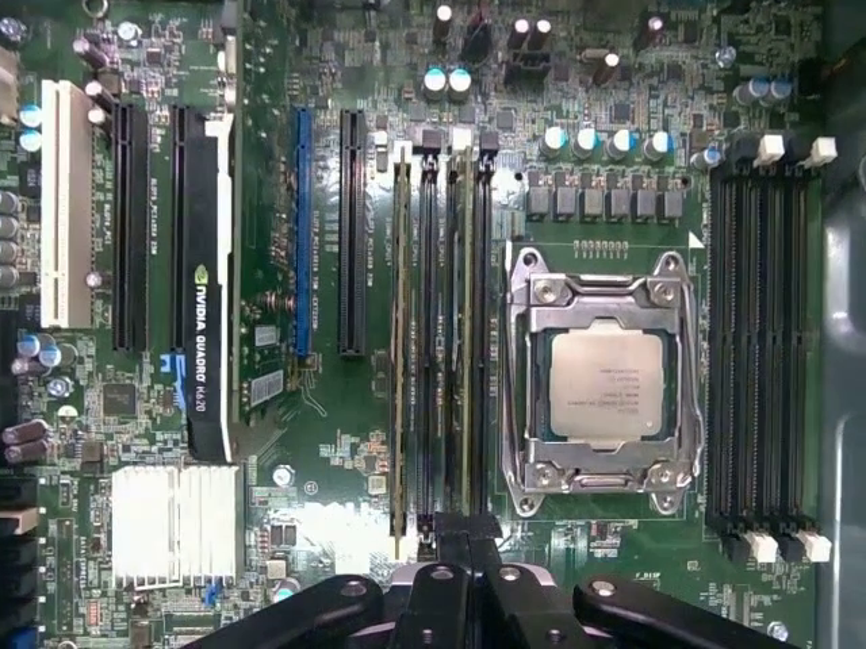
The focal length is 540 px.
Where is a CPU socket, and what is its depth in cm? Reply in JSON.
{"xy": [604, 381], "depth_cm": 20.1}
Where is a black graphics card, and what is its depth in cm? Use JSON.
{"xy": [204, 296], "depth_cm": 13.3}
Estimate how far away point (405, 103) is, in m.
0.20
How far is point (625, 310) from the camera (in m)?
0.20
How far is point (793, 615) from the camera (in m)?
0.21
